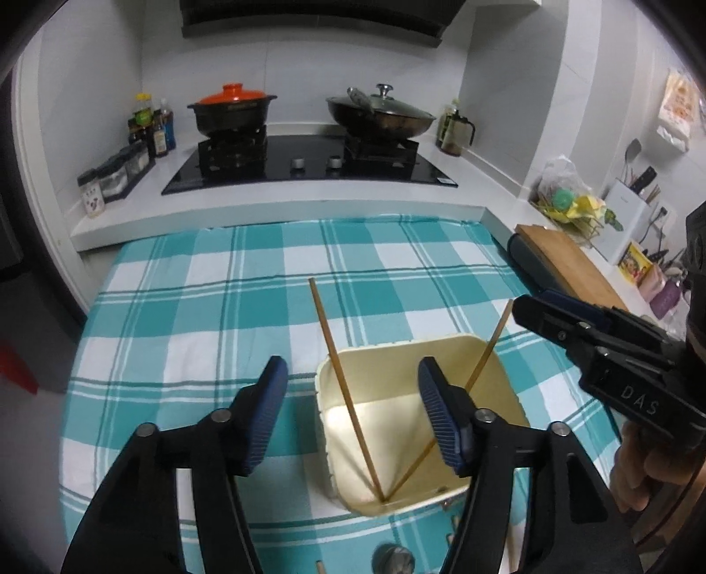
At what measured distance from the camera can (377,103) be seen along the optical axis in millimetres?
581

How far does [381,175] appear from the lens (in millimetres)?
626

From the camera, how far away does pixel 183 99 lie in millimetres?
651

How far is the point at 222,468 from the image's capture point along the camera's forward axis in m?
0.055

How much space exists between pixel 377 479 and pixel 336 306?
0.792 ft

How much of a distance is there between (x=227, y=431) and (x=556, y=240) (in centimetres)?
71.2

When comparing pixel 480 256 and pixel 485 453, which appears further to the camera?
pixel 480 256

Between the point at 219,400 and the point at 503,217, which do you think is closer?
the point at 219,400

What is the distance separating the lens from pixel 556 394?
31.8 centimetres

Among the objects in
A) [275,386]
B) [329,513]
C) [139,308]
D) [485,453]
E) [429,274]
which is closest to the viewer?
[485,453]

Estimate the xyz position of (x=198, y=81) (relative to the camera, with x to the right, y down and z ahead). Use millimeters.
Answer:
(-532, -738, 627)

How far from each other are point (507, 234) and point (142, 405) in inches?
29.26

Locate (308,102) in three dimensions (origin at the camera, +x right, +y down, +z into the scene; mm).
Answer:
(-154, -693, 814)

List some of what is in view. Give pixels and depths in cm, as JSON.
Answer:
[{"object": "cream-coloured square bin", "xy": [508, 389], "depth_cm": 19.6}, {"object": "teal-and-white checked cloth", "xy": [221, 309], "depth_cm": 36.4}, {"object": "orange lid", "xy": [232, 96], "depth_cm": 50.8}, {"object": "lidded pan", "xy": [380, 113], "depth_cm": 55.3}, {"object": "black stove", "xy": [309, 164], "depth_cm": 62.8}, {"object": "wooden cutting board", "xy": [569, 270], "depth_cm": 42.8}]

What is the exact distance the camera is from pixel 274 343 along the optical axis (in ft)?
1.117

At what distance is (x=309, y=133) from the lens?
88.2 cm

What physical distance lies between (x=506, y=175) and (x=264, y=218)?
2.554 feet

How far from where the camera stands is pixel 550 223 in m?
0.636
